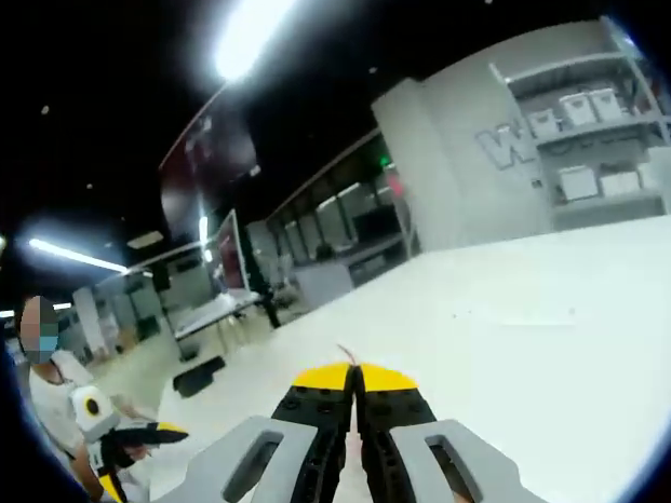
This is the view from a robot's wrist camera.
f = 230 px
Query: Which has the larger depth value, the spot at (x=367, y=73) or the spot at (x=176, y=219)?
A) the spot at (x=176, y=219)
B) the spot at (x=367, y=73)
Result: B
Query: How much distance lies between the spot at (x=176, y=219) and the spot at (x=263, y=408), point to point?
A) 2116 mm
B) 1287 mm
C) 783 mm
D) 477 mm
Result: C
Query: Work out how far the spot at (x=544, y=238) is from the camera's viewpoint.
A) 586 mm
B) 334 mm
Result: A
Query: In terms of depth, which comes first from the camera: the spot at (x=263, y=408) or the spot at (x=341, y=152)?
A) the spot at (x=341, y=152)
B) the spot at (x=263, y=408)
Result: B
